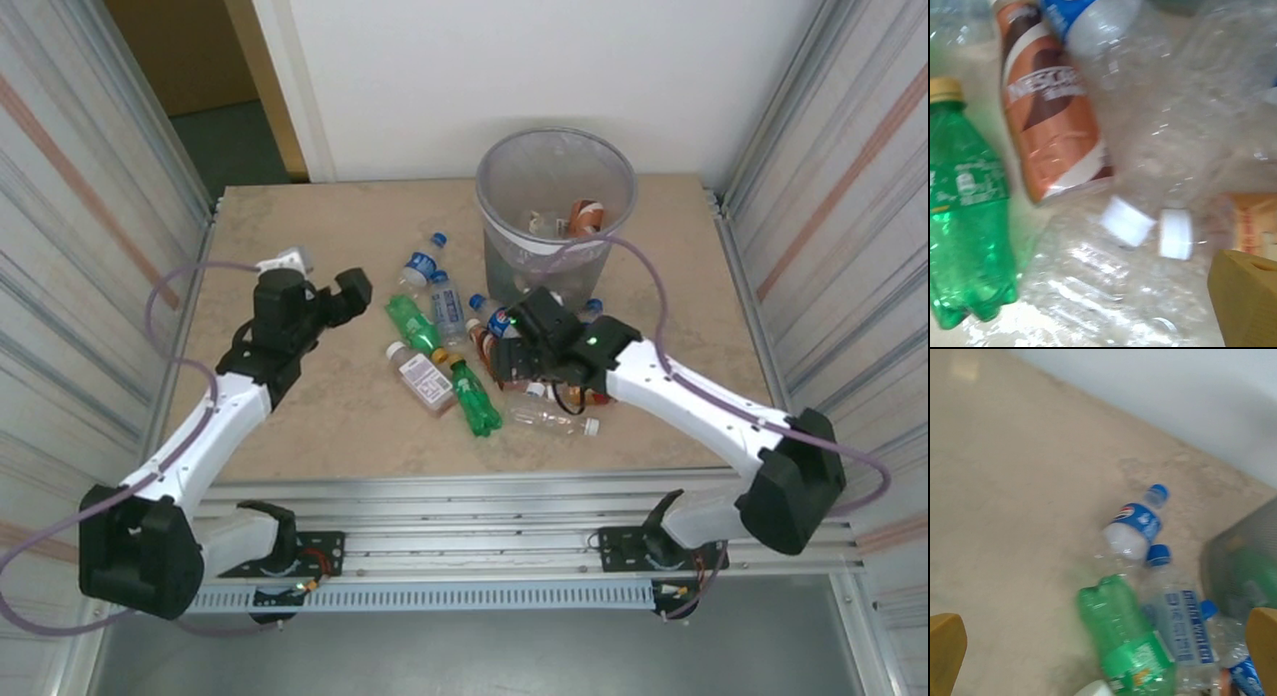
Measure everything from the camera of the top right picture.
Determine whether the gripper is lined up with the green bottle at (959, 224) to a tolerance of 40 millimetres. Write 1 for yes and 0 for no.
0
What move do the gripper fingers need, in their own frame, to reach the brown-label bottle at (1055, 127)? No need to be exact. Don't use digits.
left five millimetres, up zero millimetres and forward one hundred four millimetres
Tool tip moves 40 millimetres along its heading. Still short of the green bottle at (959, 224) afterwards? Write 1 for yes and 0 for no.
1
